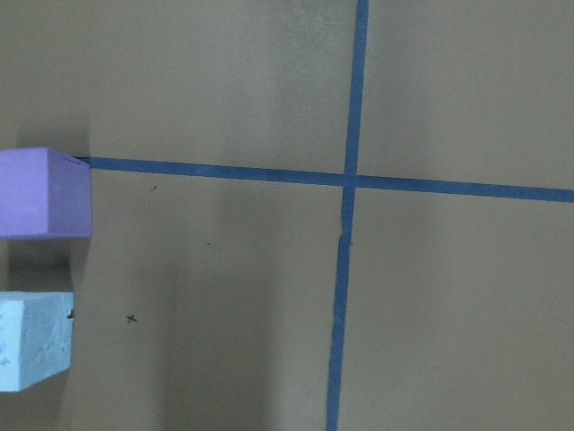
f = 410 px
Looking through the camera, the spot at (98, 338) is about 33.1 centimeters away.
In camera coordinates, the spot at (19, 169) has a depth of 28.2 centimeters.
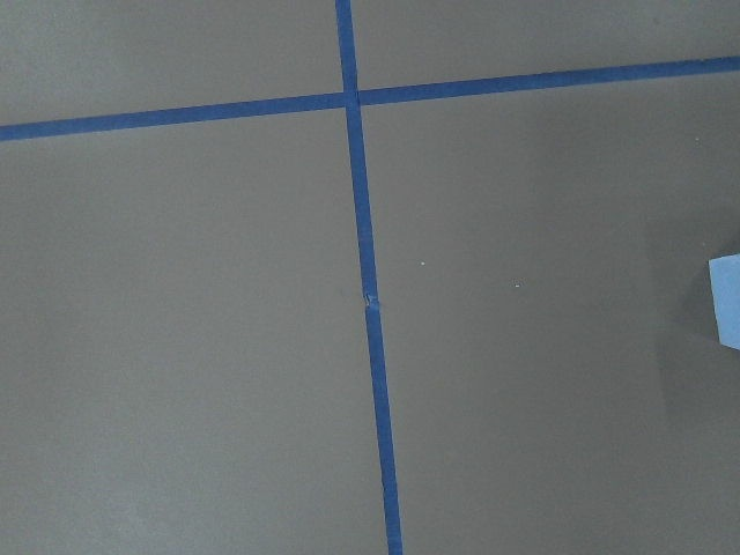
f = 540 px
Looking through the camera, the spot at (607, 259) is about 36.5 centimeters away.
In camera coordinates, the spot at (261, 211) has a depth of 36.3 centimeters.
